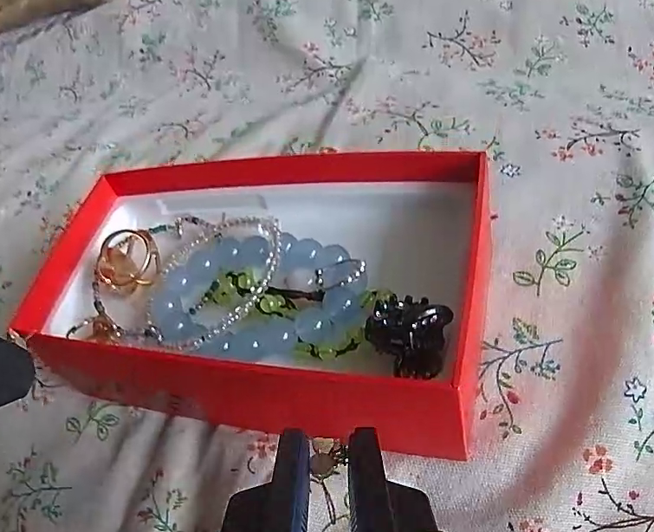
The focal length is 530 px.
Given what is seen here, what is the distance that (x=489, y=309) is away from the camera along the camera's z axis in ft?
0.678

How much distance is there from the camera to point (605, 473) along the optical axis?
0.150m

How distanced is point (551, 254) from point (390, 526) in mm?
166

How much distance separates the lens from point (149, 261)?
20.9 cm

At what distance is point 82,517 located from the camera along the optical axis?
18.8 centimetres

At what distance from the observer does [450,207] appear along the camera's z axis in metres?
0.186

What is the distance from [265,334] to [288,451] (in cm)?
7.0

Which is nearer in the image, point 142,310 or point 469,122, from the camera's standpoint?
point 142,310

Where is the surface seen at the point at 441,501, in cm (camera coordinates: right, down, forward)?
(3.8, 7.8, 16.2)

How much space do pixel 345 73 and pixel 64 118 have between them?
26.4cm

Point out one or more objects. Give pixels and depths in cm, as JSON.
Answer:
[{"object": "red box", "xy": [259, 396], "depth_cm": 16.5}]

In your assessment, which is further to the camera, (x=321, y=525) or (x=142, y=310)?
(x=142, y=310)

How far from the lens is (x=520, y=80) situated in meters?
0.334

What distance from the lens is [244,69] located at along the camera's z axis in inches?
16.43

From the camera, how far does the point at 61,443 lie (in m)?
0.214

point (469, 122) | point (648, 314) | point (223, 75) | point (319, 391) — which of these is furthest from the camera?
point (223, 75)

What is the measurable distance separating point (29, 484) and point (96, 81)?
416 mm

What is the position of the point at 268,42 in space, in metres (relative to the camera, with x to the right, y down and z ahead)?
(-0.047, -0.185, 0.410)
